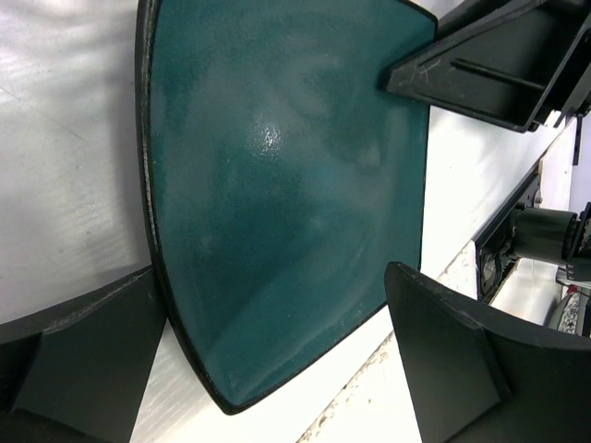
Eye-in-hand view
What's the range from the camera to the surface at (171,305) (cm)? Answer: Around 14.0 cm
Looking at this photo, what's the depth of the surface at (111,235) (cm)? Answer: Around 13.0 cm
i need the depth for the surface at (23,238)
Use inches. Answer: Around 4.4 in
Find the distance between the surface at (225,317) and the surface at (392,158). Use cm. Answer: Around 13.6 cm
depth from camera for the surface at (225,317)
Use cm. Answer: Around 15.7 cm
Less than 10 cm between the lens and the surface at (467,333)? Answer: Yes
